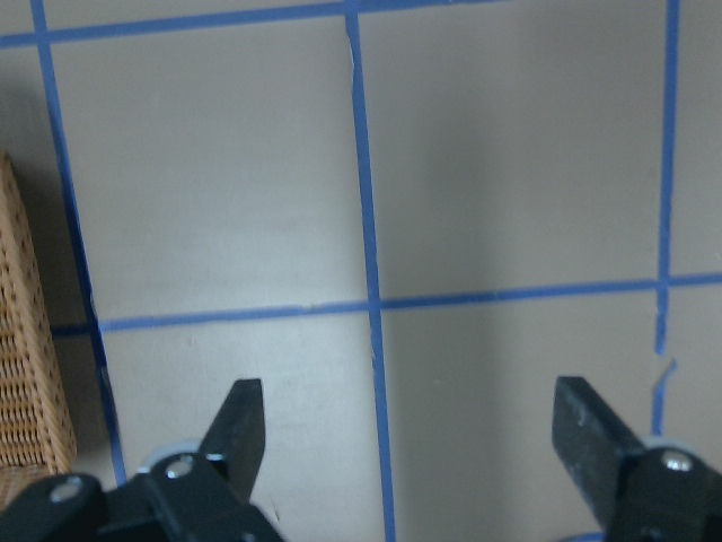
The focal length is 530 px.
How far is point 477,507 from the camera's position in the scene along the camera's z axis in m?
0.47

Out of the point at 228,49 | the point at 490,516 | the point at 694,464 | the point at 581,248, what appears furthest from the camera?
the point at 490,516

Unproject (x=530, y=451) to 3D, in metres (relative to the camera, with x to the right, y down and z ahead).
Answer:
(0.140, 0.159, 0.461)

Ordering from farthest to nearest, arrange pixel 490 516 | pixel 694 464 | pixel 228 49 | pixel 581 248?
pixel 490 516, pixel 581 248, pixel 228 49, pixel 694 464

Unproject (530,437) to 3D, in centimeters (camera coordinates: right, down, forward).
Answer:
(14.0, 14.6, 45.9)

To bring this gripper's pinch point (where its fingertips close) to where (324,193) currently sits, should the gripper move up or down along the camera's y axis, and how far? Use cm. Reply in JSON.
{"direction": "up", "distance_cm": 9.9}

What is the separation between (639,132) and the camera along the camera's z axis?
1.344ft

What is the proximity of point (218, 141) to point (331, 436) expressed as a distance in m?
0.26

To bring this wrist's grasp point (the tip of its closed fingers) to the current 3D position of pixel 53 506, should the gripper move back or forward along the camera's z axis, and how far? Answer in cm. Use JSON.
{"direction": "back", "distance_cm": 6.8}

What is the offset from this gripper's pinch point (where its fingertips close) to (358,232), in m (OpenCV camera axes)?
(-0.021, -0.069, 0.267)

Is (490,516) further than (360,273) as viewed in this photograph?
Yes

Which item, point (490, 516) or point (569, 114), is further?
point (490, 516)

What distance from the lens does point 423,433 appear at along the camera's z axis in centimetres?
45.9

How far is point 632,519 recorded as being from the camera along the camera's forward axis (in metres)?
0.08

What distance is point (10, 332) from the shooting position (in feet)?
1.41

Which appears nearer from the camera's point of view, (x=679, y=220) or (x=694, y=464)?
(x=694, y=464)

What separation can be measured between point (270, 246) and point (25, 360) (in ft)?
0.65

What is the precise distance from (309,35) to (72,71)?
0.606 feet

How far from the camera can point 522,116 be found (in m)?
0.41

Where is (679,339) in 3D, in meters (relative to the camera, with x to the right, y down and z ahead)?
(0.259, 0.059, 0.441)

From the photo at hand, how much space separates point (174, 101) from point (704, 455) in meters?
0.54

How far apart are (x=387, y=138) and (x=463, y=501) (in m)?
0.32

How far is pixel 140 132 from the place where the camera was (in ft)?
1.35

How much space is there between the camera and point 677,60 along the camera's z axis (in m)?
0.40

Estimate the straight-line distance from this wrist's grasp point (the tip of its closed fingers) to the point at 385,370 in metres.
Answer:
0.29

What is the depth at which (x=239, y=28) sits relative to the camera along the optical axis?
1.304 feet

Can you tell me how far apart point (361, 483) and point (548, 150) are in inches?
12.76
